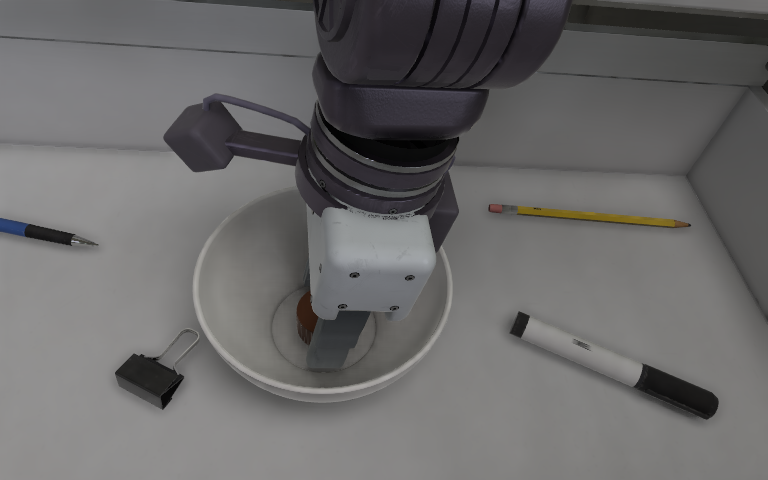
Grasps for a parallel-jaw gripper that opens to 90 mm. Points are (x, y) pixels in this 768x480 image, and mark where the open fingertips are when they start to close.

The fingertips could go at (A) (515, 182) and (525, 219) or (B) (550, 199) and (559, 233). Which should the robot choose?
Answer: B

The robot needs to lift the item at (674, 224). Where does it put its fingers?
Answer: [[587, 199], [602, 241]]

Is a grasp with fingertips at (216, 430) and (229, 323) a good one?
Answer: No

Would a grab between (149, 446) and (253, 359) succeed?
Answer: No

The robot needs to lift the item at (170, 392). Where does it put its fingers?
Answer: [[131, 432], [155, 323]]

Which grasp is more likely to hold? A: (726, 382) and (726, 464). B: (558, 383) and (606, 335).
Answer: B

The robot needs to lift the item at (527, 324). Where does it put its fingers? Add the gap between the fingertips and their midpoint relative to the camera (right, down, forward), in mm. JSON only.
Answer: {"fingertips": [[600, 390], [611, 347]], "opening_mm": 37, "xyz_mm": [150, 87, 377]}

